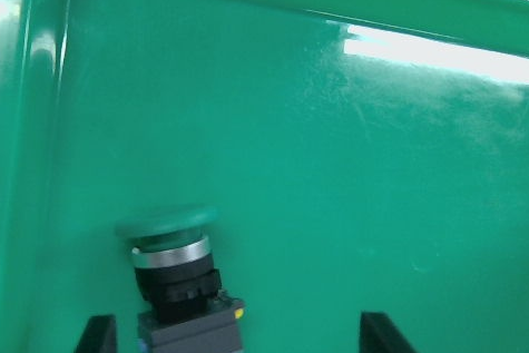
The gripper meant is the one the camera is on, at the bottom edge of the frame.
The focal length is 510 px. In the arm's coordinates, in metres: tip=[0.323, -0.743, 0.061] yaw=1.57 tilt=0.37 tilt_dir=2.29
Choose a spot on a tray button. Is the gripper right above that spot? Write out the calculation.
Tray button: pixel (179, 300)
Going straight down, the gripper lands at: (211, 323)
Gap right in the image ≈ -0.011 m
Gap up in the image ≈ 0.009 m
Image right, in the arm's axes = (cos(yaw), sin(yaw)) = (cos(1.57), sin(1.57)) = (0.001, 1.000)
Image up, in the arm's axes = (-sin(yaw), cos(yaw)) = (-1.000, 0.001)
Move = gap right * image right + gap up * image up = -0.011 * (0.001, 1.000) + 0.009 * (-1.000, 0.001) = (-0.009, -0.011) m
New position = tip + move = (0.323, -0.743) + (-0.009, -0.011) = (0.314, -0.754) m
Distance to move = sqrt((-0.009)^2 + (-0.011)^2) = 0.014 m
Lined up (within 0.02 m)? 0.014 < 0.02, so yes
